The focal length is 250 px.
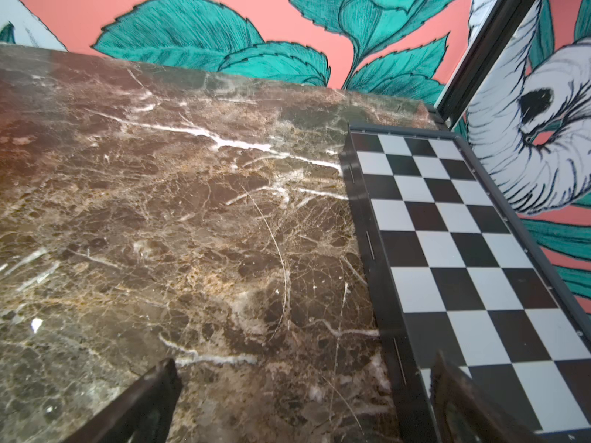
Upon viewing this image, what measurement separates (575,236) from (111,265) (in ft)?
1.400

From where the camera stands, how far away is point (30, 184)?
20.4cm

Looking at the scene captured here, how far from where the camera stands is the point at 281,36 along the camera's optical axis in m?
0.363

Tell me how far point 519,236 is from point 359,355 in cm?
15.4

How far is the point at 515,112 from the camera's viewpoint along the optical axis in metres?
0.325

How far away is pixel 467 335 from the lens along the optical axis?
137 mm

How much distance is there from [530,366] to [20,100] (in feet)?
1.539

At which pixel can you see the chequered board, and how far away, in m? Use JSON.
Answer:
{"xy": [469, 249], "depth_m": 0.175}

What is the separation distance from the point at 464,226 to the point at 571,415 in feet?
0.364

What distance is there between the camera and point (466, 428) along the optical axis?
76 millimetres

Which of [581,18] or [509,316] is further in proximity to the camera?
[581,18]

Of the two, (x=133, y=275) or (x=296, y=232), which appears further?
(x=296, y=232)

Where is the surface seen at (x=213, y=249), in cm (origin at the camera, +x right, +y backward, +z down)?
(-6.2, -19.2, 2.1)

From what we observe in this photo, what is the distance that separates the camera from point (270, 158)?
26.3 cm

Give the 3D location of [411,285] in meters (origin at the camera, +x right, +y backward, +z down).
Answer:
(0.072, -0.152, 0.038)

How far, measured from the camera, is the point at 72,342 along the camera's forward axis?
0.476 ft

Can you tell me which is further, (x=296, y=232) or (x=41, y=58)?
(x=41, y=58)

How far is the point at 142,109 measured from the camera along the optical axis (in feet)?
0.925
